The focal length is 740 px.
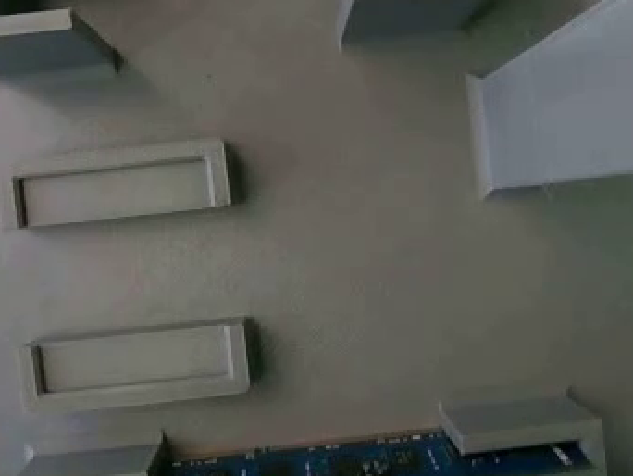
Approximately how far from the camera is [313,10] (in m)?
0.19

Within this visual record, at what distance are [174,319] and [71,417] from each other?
0.04 meters

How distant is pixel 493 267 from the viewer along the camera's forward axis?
0.20 metres

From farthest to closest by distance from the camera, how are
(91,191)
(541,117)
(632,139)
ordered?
(91,191), (541,117), (632,139)

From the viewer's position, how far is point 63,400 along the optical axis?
0.606ft

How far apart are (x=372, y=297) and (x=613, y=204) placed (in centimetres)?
7.1

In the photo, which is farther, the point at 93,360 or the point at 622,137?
the point at 93,360

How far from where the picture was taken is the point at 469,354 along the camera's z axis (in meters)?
0.20

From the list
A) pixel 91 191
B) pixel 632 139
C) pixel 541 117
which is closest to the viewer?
pixel 632 139

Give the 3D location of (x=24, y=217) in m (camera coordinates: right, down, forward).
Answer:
(-0.074, -0.005, 0.185)

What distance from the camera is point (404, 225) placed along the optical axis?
19.8 centimetres

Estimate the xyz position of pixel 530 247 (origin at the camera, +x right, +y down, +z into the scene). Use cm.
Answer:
(5.8, 0.2, 20.0)

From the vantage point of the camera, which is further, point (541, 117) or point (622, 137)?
point (541, 117)

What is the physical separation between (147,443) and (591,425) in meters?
0.11

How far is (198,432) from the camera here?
0.20 m

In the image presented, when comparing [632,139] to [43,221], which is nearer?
[632,139]

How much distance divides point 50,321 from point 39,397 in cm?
2.1

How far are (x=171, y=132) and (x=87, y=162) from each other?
0.078 feet

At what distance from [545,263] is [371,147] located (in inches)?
2.25

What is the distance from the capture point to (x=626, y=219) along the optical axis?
0.20 m

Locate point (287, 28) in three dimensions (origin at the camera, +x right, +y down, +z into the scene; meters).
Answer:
(-0.008, -0.056, 0.194)

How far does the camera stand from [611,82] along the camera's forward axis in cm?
11.9

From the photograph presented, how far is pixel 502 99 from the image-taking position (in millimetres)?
177
